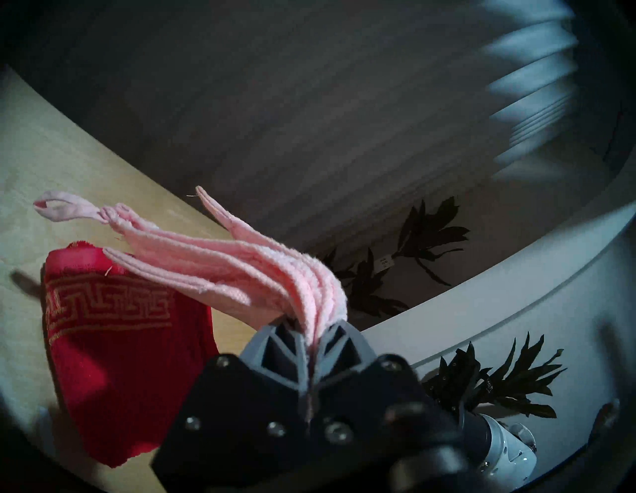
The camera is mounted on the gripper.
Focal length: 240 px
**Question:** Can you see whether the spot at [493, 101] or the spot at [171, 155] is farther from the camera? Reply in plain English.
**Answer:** Between the spot at [493, 101] and the spot at [171, 155], the more distant from the lens is the spot at [493, 101].

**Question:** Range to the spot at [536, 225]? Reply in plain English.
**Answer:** The range from the camera to the spot at [536, 225] is 1341 mm.

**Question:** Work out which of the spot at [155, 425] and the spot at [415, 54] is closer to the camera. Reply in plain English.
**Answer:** Looking at the spot at [155, 425] and the spot at [415, 54], what sits nearer the lens is the spot at [155, 425].

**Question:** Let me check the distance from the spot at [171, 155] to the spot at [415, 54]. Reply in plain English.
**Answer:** In the real scene, the spot at [171, 155] and the spot at [415, 54] are separated by 1016 mm, point to point.

